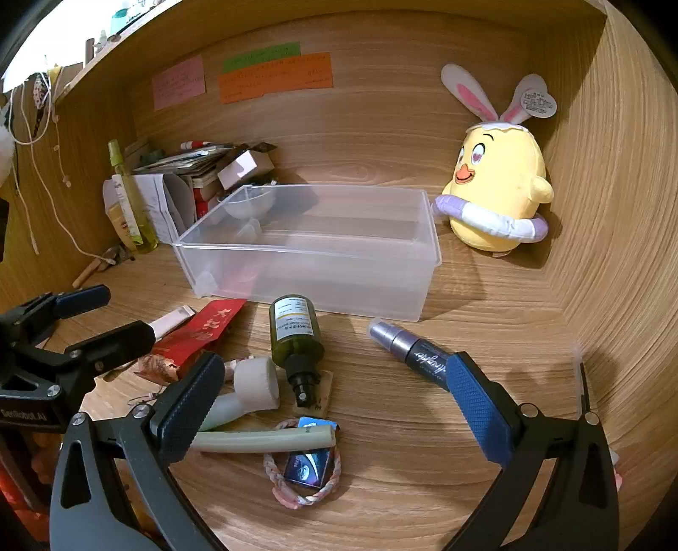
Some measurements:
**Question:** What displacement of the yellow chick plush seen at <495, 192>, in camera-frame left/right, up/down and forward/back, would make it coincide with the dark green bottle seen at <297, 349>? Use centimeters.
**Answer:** left 20.8 cm, then down 14.9 cm, then back 5.5 cm

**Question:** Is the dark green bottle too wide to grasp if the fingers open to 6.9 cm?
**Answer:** no

